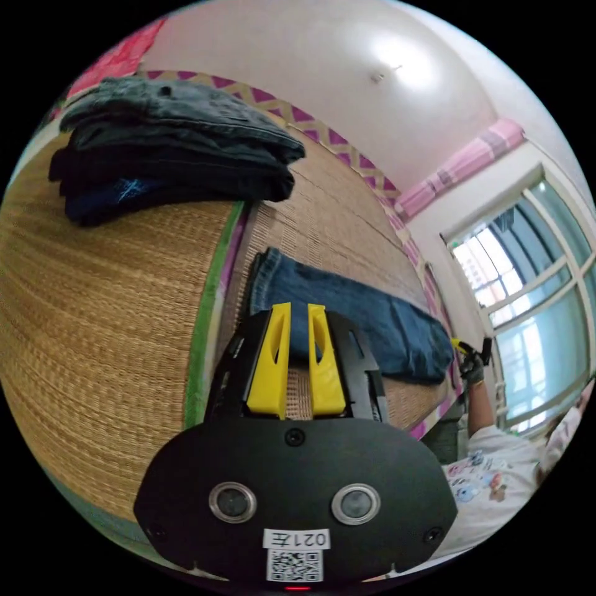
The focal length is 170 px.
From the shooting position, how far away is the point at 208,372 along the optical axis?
16.2cm

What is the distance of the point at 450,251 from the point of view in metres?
1.15

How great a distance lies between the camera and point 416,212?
4.718 ft

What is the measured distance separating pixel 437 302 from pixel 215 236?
138.4cm

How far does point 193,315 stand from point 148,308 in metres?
0.05

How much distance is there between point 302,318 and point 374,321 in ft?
0.64

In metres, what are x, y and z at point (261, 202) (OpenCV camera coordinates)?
(-0.081, -0.205, 0.311)

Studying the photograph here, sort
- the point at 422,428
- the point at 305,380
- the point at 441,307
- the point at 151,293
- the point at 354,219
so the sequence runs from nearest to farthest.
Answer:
the point at 151,293 < the point at 305,380 < the point at 422,428 < the point at 354,219 < the point at 441,307

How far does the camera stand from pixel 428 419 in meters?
0.39

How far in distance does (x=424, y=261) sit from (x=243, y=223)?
1.62 m

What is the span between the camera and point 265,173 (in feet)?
0.77

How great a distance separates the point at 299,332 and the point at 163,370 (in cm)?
16.9

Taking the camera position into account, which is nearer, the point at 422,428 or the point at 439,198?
the point at 422,428

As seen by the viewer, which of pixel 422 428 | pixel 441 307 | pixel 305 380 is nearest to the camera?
pixel 305 380

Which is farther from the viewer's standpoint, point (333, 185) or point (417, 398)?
point (333, 185)

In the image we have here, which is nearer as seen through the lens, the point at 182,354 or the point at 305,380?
the point at 182,354

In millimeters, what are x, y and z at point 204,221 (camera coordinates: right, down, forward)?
(-139, -118, 213)

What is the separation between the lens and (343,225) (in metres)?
0.50

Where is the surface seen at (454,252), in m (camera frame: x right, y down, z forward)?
(1.331, -0.445, 1.126)

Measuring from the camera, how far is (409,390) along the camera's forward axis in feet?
1.22

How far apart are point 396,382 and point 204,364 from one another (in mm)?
394

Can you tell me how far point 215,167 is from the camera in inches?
6.94

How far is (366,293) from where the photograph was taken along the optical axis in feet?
1.29
